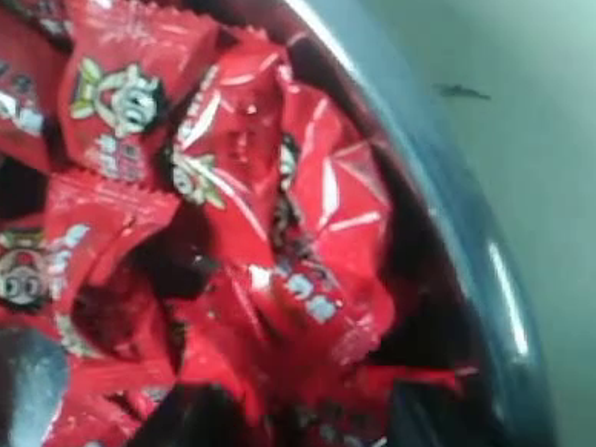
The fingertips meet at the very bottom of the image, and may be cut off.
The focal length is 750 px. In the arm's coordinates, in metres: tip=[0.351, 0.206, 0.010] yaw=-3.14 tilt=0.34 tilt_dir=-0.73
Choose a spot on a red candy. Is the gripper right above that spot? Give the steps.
Red candy: pixel (142, 56)
Going straight down, the gripper lands at: (312, 419)
Gap right in the image ≈ -0.031 m
Gap up in the image ≈ 0.059 m
Image right, in the arm's axes = (cos(yaw), sin(yaw)) = (cos(-3.14), sin(-3.14)) = (-1.000, -0.002)
Image up, in the arm's axes = (-sin(yaw), cos(yaw)) = (0.002, -1.000)
Move = gap right × image right + gap up × image up = -0.031 × (-1.000, -0.002) + 0.059 × (0.002, -1.000) = (0.031, -0.059) m
Goal = tip + move = (0.351, 0.206) + (0.031, -0.059) = (0.382, 0.147) m
Distance to move = √(0.031² + (-0.059)²) = 0.067 m
Lined up (within 0.02 m)? 0.067 ≥ 0.02, so no
